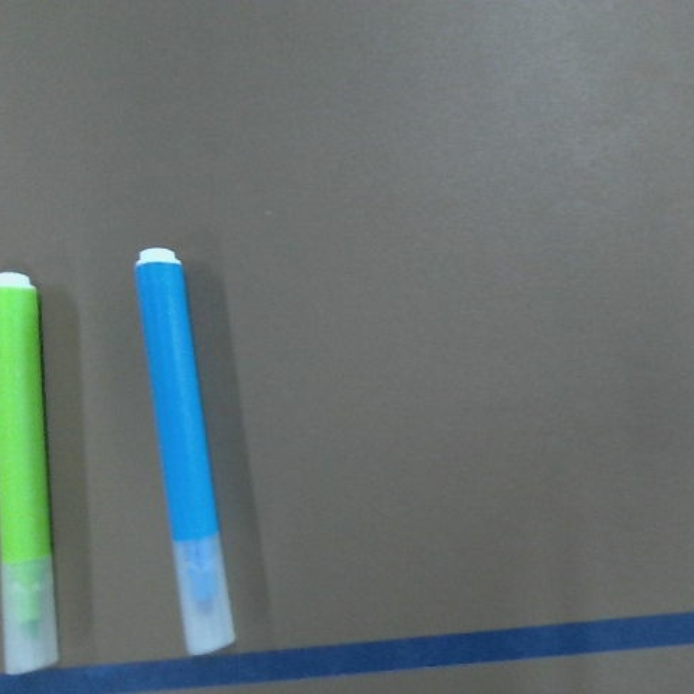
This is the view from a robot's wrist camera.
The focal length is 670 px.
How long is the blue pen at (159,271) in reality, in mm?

around 127 millimeters

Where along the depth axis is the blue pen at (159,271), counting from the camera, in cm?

That's 20.9 centimeters.

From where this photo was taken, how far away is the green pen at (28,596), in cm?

The depth is 20.8 centimeters.

